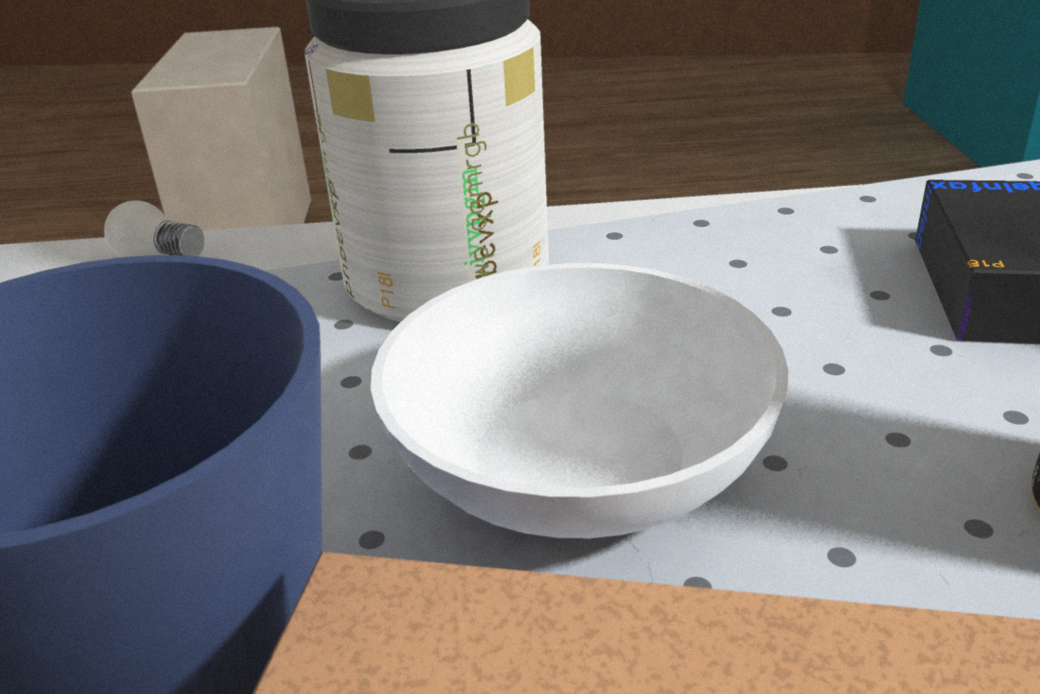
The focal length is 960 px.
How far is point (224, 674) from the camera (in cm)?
17.1
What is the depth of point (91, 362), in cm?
21.0
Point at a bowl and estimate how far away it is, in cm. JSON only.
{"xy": [579, 396], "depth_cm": 29.6}
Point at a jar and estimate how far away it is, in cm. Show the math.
Position in the image: (429, 143)
Edge pixels: (323, 162), (543, 154)
Size in the image = √((543 − 323)² + (162 − 154)²) = 220 px
True size ≈ 7.4 cm
Depth = focal length × true size / size in the image = 960 × 7.4 / 220 = 32.3 cm
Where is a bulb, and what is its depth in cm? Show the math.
Position in the image: (149, 232)
Edge pixels: (104, 229), (199, 227)
Size in the image = √((199 − 104)² + (229 − 227)²) = 95 px
True size ≈ 3.9 cm
Depth = focal length × true size / size in the image = 960 × 3.9 / 95 = 39.4 cm
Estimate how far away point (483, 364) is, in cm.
29.6
